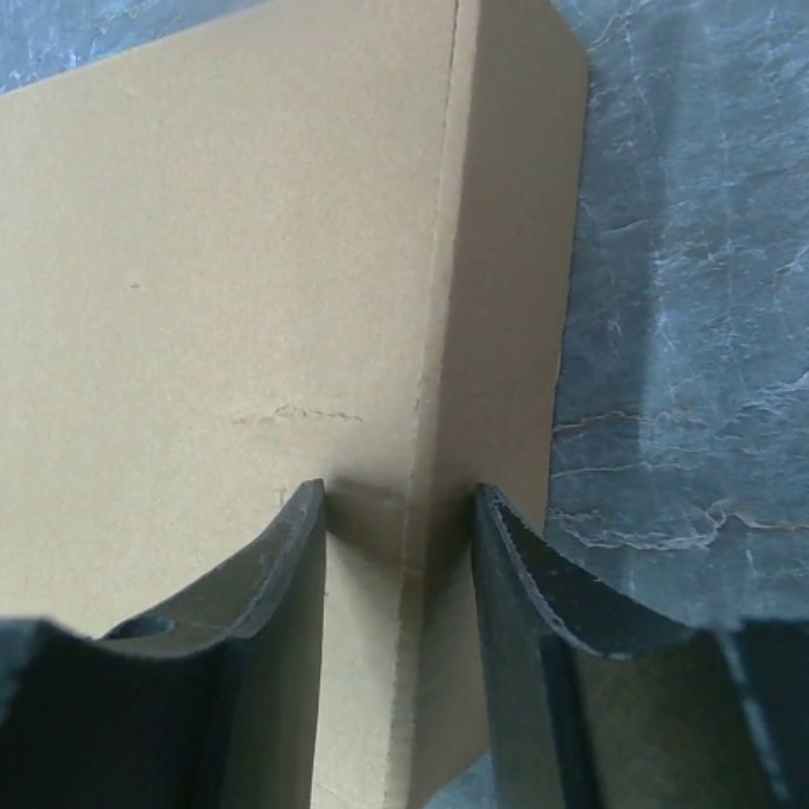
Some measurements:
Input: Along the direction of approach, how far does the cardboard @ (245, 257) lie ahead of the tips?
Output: 5.5 centimetres
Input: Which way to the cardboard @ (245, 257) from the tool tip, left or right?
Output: left
